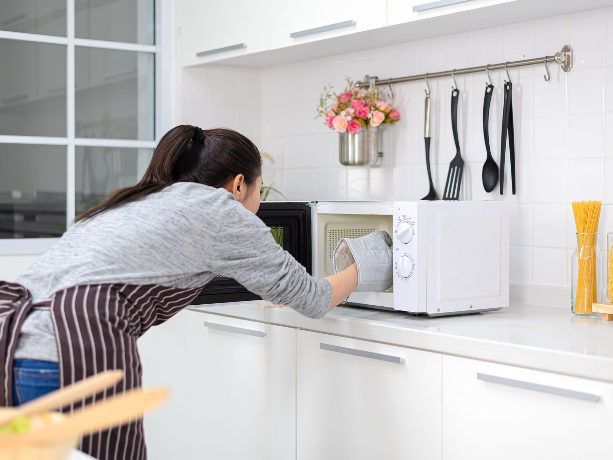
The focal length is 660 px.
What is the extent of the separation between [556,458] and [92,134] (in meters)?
1.84

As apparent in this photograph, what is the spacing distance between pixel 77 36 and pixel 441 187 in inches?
53.5

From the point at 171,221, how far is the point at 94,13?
4.99 ft

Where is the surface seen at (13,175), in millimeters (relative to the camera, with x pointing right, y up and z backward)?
(-965, 178, -2196)

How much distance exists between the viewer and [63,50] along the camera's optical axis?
2.29 meters

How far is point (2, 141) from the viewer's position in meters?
2.18

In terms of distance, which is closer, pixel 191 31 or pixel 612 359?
pixel 612 359

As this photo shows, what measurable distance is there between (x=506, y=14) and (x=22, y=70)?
5.08ft

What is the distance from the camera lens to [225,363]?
186cm

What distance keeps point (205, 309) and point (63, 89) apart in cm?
99

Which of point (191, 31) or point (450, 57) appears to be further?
point (191, 31)

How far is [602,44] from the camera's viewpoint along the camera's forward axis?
168 centimetres

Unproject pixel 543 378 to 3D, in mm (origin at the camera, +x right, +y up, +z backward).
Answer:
(436, -272, -1209)

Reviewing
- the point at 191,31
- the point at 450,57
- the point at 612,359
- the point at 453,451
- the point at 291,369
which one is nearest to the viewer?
the point at 612,359

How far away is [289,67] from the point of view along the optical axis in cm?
251

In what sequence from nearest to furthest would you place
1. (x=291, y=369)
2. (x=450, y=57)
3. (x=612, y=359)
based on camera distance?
(x=612, y=359)
(x=291, y=369)
(x=450, y=57)

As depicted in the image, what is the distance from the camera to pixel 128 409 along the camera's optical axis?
0.45 m

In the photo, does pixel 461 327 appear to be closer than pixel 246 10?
Yes

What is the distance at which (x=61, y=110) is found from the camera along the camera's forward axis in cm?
230

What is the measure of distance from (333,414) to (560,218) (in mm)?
799

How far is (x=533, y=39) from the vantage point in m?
1.81

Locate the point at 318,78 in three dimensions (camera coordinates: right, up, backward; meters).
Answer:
(0.04, 0.55, -2.40)

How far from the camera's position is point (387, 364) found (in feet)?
4.80
